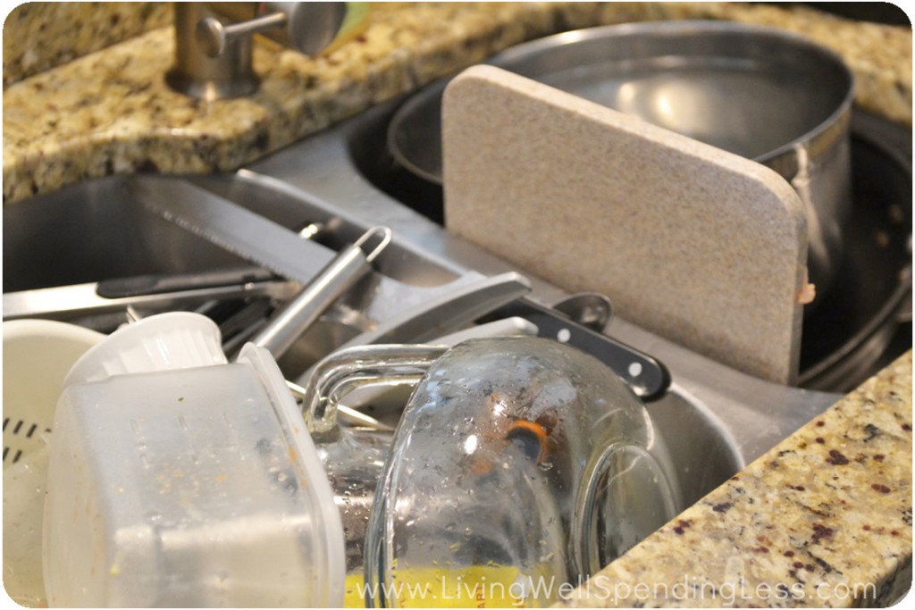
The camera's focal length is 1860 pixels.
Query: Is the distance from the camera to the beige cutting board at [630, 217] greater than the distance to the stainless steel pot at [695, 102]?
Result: no
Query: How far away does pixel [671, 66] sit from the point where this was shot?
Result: About 1251 millimetres from the camera.
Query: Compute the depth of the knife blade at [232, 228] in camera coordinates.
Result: The depth is 1093 millimetres.
